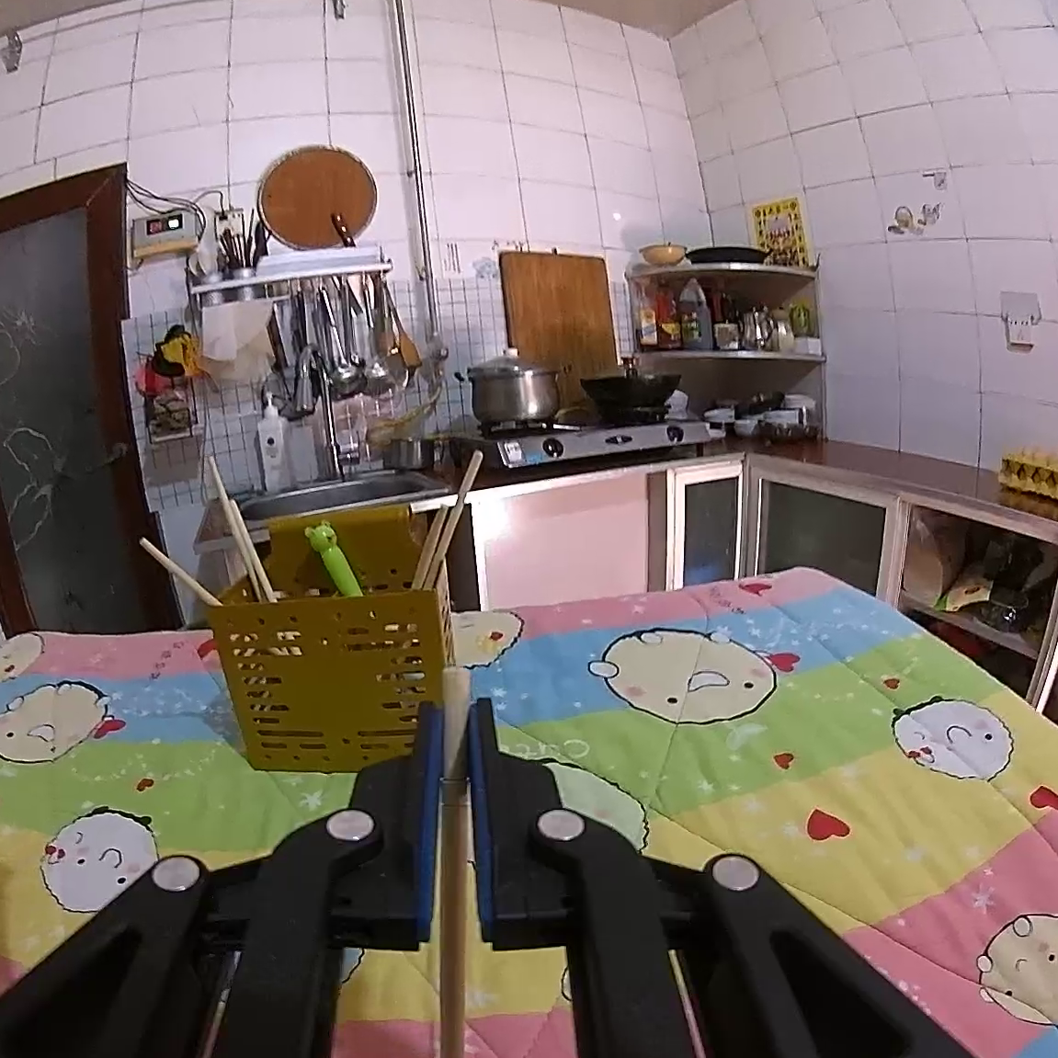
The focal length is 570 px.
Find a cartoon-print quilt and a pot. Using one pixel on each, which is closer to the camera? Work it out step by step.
Cartoon-print quilt: pixel (782, 721), depth ≈ 34.0 cm
Pot: pixel (506, 389), depth ≈ 142.7 cm
Comparison: 34.0 < 142.7
Closer: cartoon-print quilt
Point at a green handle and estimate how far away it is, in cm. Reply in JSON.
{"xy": [323, 539], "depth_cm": 38.5}
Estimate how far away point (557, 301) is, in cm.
178.9
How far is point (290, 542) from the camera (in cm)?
40.1
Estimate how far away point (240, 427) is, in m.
1.558
